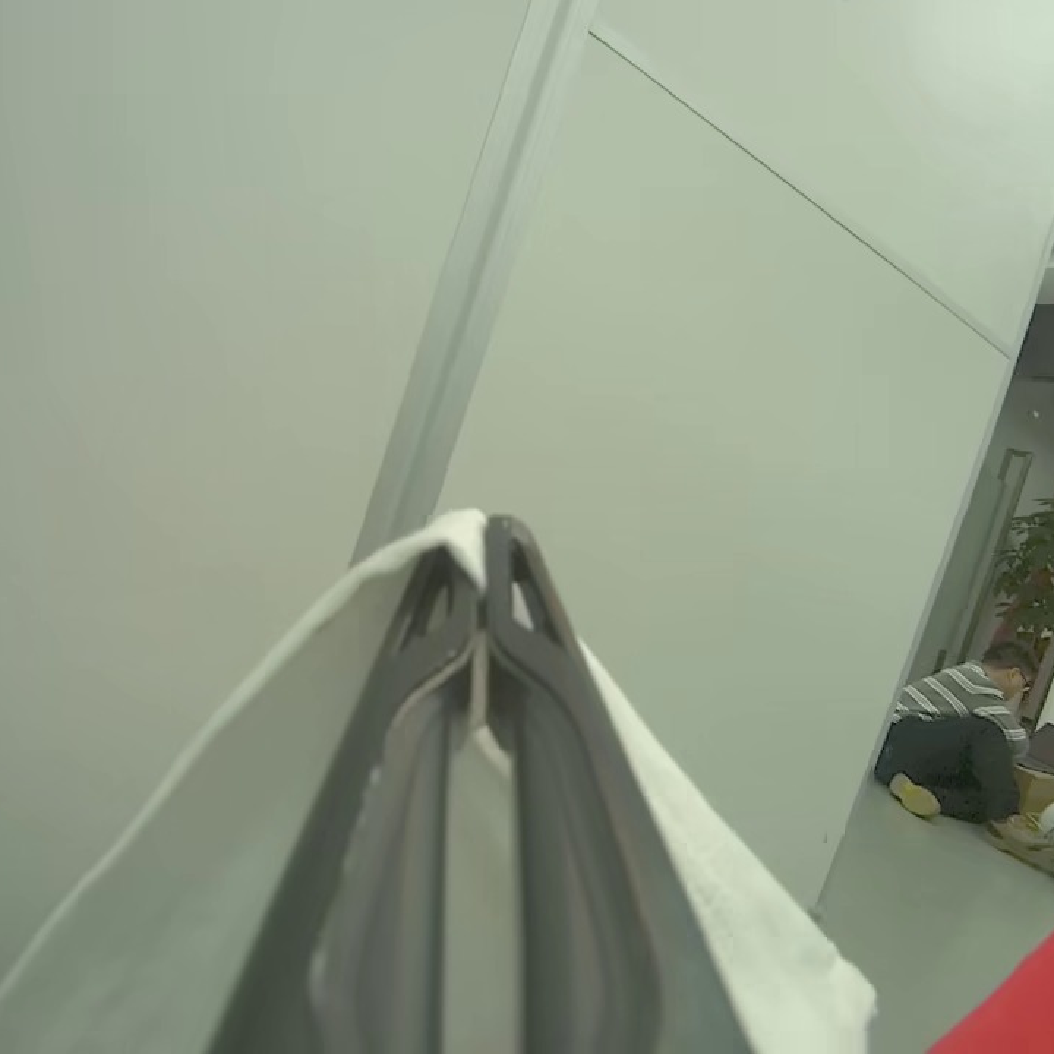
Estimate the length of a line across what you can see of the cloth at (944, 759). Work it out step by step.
Physical size ~ 33.7 cm
Endpoints: (942, 717), (948, 814)
Apparent size = sqrt((948 - 942)**2 + (814 - 717)**2) = 97 px
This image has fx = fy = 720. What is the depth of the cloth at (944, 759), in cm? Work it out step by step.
Distance = focal length * physical size / apparent size = 720 * 33.7 / 97 = 250.1 cm
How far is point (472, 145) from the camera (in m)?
0.560
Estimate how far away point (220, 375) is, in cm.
50.6
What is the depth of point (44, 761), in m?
0.515
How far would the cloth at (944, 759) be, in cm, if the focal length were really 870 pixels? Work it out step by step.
Distance = focal length * physical size / apparent size = 870 * 33.7 / 97 = 302.3 cm
